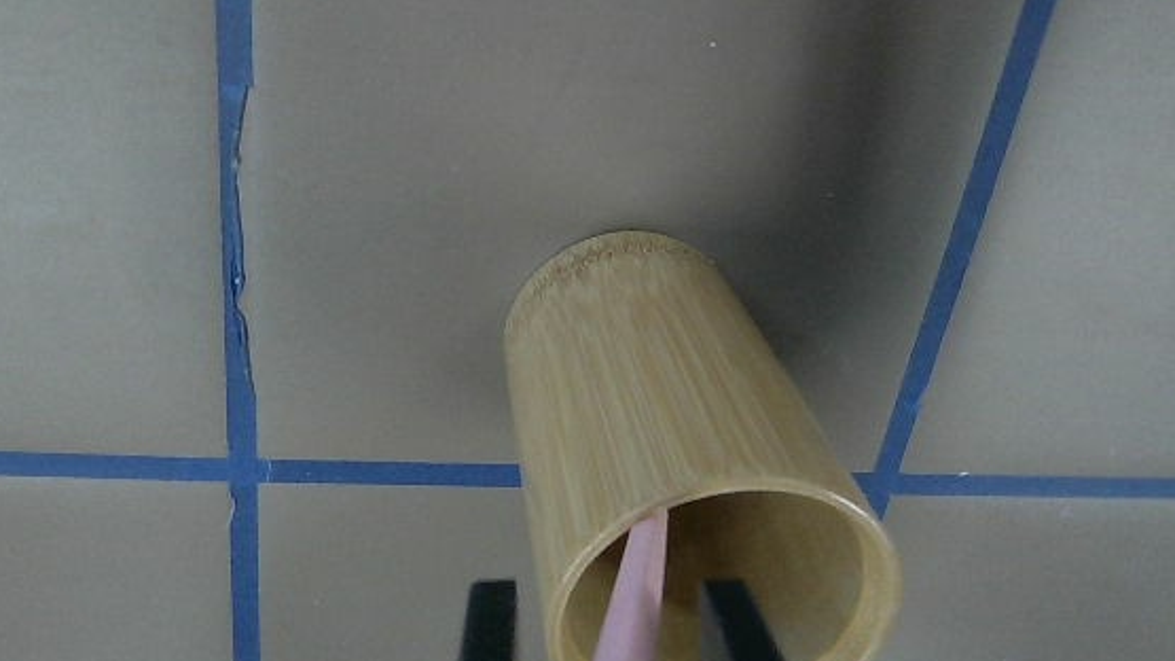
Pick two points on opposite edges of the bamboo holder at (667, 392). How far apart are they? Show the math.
True size ≈ 7.4 cm
Edges: (532, 541), (811, 417)
Size in pixels = √((811 - 532)² + (541 - 417)²) = 305 px
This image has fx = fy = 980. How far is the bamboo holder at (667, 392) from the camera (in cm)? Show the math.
Depth = focal length × true size / size in pixels = 980 × 7.4 / 305 = 23.8 cm
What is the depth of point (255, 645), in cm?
38.0
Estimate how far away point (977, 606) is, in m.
0.410
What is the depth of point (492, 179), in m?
0.304
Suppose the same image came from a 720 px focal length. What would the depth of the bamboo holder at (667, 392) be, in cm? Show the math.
Depth = focal length × true size / size in pixels = 720 × 7.4 / 305 = 17.5 cm
